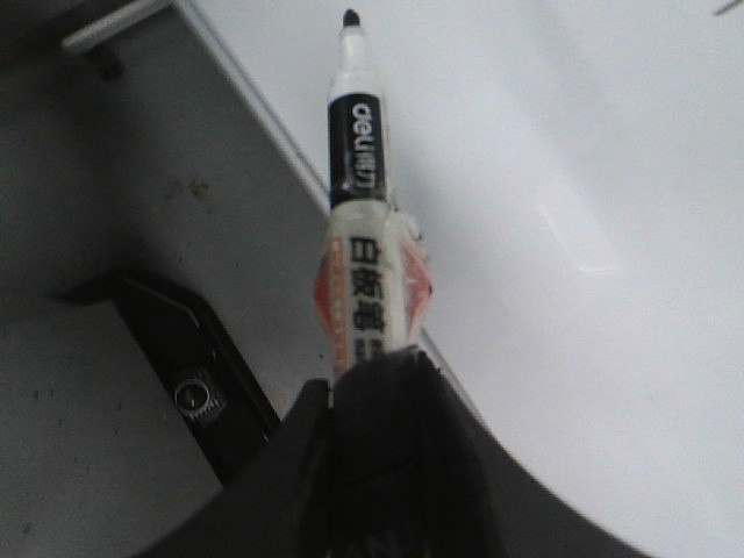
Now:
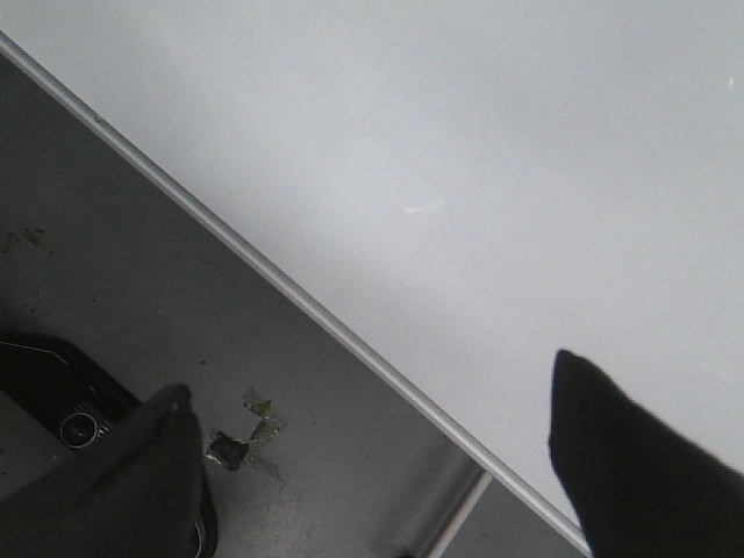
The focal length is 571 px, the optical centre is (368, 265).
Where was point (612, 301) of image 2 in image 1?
out of view
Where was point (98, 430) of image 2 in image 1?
[209, 400]
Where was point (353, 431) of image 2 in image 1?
hidden
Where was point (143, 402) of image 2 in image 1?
[255, 378]
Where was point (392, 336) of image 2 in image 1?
hidden
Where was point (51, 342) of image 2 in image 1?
[189, 297]
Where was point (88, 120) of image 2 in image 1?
[289, 146]
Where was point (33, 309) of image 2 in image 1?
[180, 259]
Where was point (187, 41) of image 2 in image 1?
[432, 103]
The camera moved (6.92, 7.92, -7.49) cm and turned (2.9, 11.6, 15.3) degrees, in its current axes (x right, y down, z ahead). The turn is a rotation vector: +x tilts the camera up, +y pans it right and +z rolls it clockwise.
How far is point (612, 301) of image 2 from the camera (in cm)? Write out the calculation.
Match in image 1: out of view, so can't triangulate
Estimated depth ≈ 33.4 cm
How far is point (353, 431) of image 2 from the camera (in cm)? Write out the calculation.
Match in image 1: hidden, so can't triangulate
Estimated depth ≈ 109.5 cm
